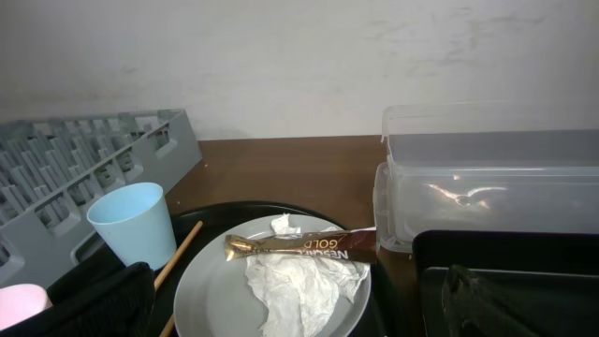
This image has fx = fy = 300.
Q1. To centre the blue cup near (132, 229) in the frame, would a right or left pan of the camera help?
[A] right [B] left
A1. [B] left

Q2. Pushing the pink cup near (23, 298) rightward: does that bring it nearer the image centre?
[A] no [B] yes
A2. [B] yes

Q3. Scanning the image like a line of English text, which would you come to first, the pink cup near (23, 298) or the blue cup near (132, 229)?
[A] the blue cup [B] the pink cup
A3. [B] the pink cup

